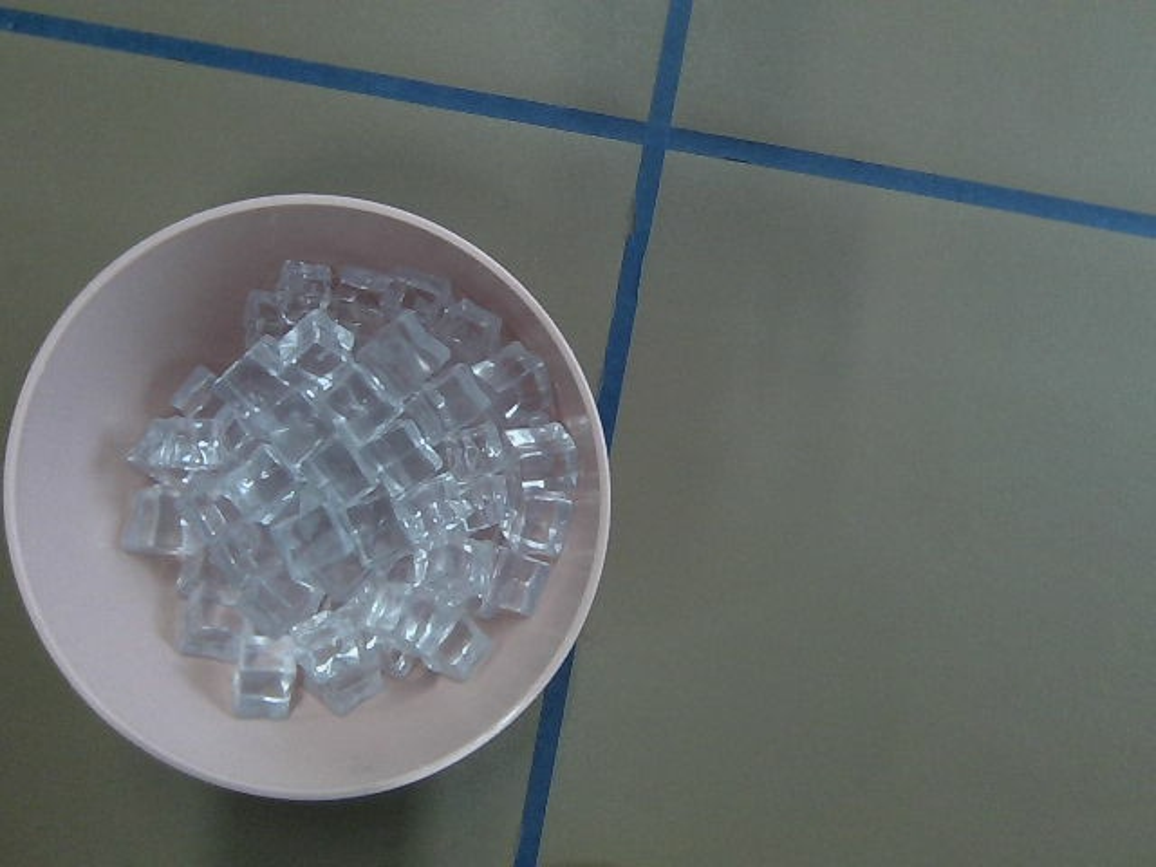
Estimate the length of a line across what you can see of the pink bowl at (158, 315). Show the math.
Real span ~ 19.9 cm
Edge pixels: (307, 195), (307, 797)
Span in the image = 797 - 195 = 602 px
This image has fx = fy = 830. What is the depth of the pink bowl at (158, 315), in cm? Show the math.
Distance from the camera = focal length * real span / span in the image = 830 * 19.9 / 602 = 27.4 cm
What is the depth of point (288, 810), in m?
0.376
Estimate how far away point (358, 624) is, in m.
0.321
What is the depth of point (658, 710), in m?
0.376
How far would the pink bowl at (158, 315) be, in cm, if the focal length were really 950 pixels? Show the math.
Distance from the camera = focal length * real span / span in the image = 950 * 19.9 / 602 = 31.4 cm
